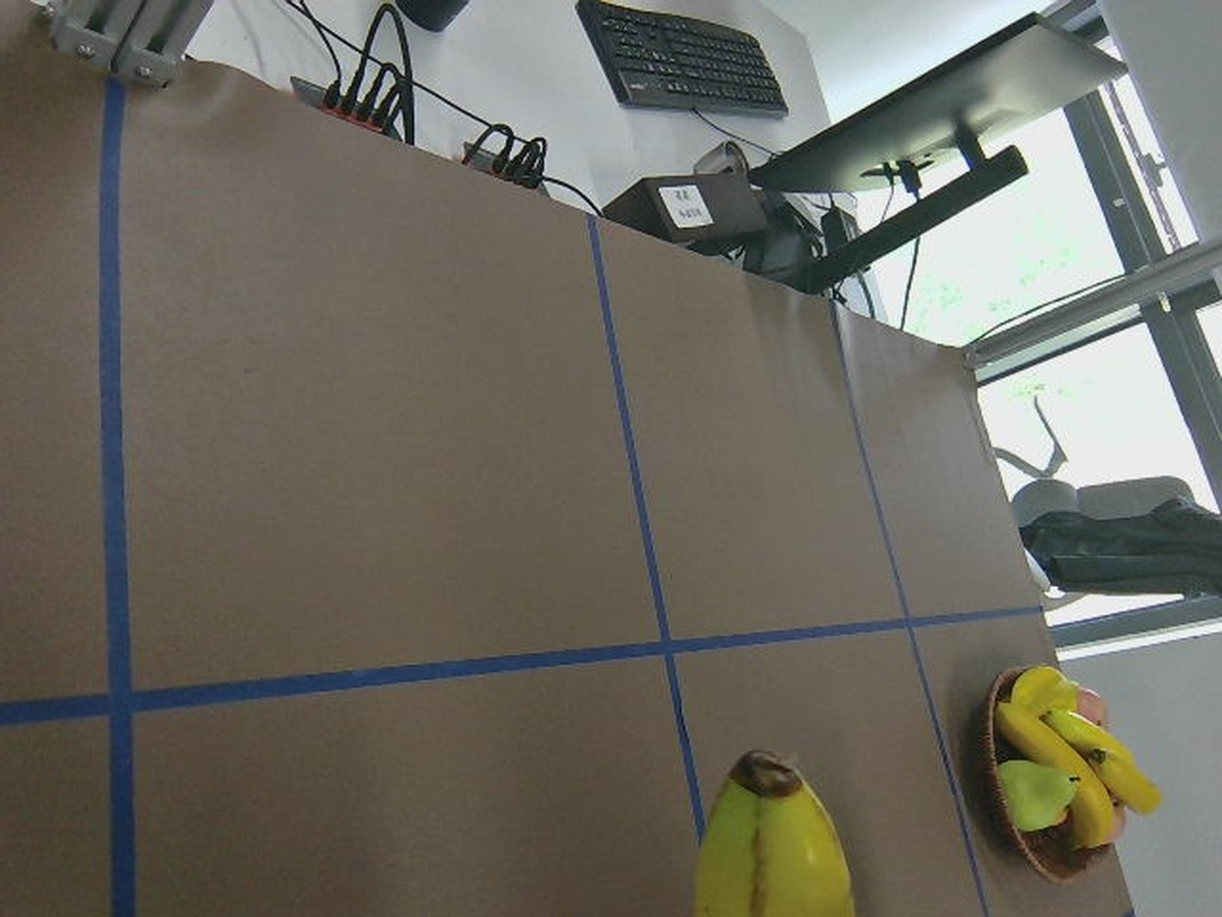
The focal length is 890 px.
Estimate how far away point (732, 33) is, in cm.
136.5
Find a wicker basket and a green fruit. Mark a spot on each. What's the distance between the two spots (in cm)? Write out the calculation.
Wicker basket: pixel (1045, 849), depth ≈ 97.4 cm
Green fruit: pixel (1037, 791), depth ≈ 92.2 cm
Difference across the image ≈ 9.0 cm
Depth difference = 97.4 − 92.2 = 5.2 cm
Straight-line distance = √(difference across the image² + depth difference²) = √(9.0² + 5.2²) = 10.4 cm
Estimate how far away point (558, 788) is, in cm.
57.9
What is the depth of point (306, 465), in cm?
52.7
